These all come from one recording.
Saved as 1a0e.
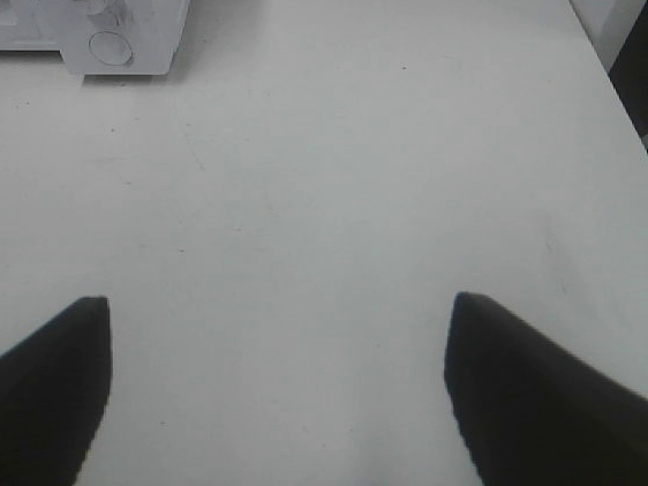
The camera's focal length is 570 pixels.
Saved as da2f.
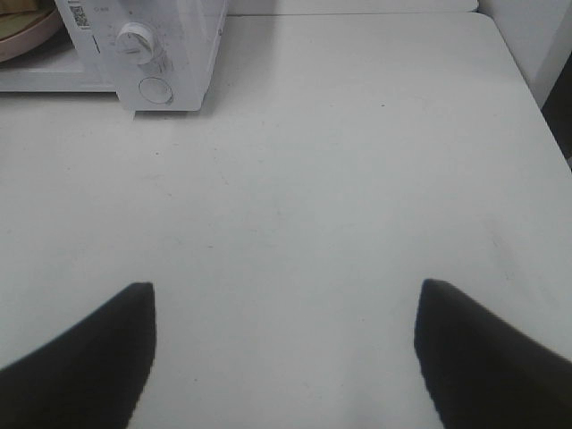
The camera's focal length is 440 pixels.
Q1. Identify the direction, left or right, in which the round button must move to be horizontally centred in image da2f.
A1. right

